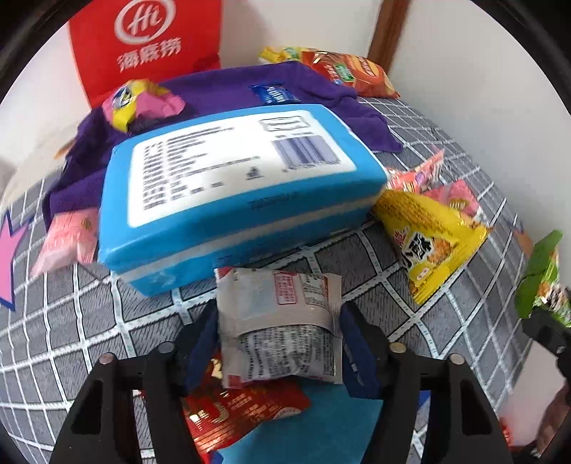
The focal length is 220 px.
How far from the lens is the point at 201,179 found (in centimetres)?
8.9

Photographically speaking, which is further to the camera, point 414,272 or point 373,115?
point 373,115

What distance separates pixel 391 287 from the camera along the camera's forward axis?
13.5 cm

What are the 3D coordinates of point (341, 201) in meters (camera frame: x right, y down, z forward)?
(0.033, -0.024, 0.112)

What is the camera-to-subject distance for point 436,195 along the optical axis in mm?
143

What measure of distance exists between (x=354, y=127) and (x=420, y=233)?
130 millimetres

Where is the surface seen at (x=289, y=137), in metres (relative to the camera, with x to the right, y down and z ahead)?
(0.005, -0.060, 0.109)

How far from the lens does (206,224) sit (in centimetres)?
8.7

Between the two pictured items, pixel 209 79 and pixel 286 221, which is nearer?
pixel 286 221

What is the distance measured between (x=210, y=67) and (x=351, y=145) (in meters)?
0.30

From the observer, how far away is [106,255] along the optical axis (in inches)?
2.81

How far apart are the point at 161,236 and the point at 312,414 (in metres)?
0.12

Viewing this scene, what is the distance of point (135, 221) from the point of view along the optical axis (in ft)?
0.25

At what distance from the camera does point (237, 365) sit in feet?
0.27

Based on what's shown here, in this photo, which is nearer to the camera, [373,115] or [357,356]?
[357,356]

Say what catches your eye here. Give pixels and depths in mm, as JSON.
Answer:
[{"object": "red packet", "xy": [242, 410], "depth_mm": 79}, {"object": "blue tissue pack", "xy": [232, 185], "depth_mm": 90}]

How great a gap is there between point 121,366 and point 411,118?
1.603 ft

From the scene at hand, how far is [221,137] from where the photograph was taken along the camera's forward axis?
10.4 centimetres
